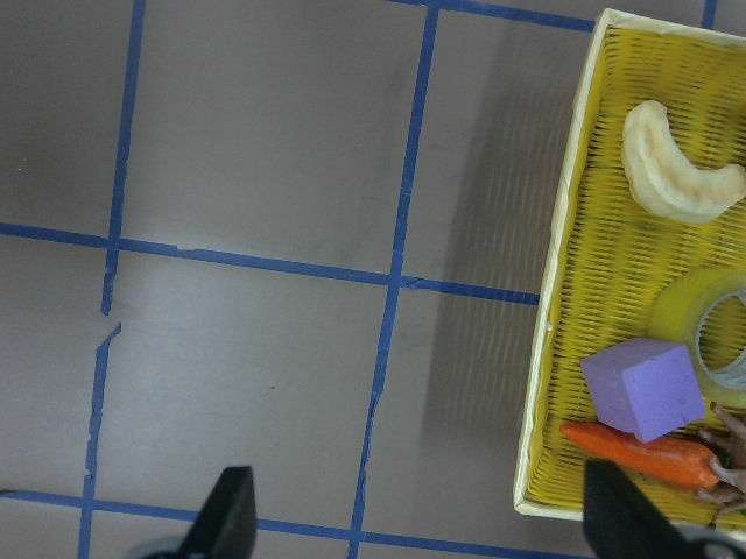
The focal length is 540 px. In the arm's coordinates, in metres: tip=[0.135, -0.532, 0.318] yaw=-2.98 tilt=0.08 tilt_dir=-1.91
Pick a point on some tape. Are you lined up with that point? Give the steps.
Tape: pixel (682, 309)
Where the gripper would land: (378, 334)
Gap right in the picture ≈ 0.242 m
Gap up in the picture ≈ 0.020 m
Picture right, in the arm's axes = (cos(yaw), sin(yaw)) = (cos(-2.98), sin(-2.98)) = (-0.987, -0.161)
Picture up, in the arm's axes = (-sin(yaw), cos(yaw)) = (0.161, -0.987)
Move = gap right * picture right + gap up * picture up = 0.242 * (-0.987, -0.161) + 0.020 * (0.161, -0.987) = (-0.236, -0.059) m
Goal = tip + move = (0.135, -0.532) + (-0.236, -0.059) = (-0.101, -0.591) m
Length of the move = sqrt((-0.236)^2 + (-0.059)^2) = 0.243 m
Lined up (within 0.02 m)? 0.243 >= 0.02, so no
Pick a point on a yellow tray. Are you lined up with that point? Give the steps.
Yellow tray: pixel (614, 255)
Where the gripper would land: (378, 334)
Gap right in the picture ≈ 0.205 m
Gap up in the picture ≈ 0.065 m
Picture right, in the arm's axes = (cos(yaw), sin(yaw)) = (cos(-2.98), sin(-2.98)) = (-0.987, -0.161)
Picture up, in the arm's axes = (-sin(yaw), cos(yaw)) = (0.161, -0.987)
Move = gap right * picture right + gap up * picture up = 0.205 * (-0.987, -0.161) + 0.065 * (0.161, -0.987) = (-0.192, -0.097) m
Goal = tip + move = (0.135, -0.532) + (-0.192, -0.097) = (-0.057, -0.629) m
Length of the move = sqrt((-0.192)^2 + (-0.097)^2) = 0.215 m
Lined up (within 0.02 m)? 0.215 >= 0.02, so no
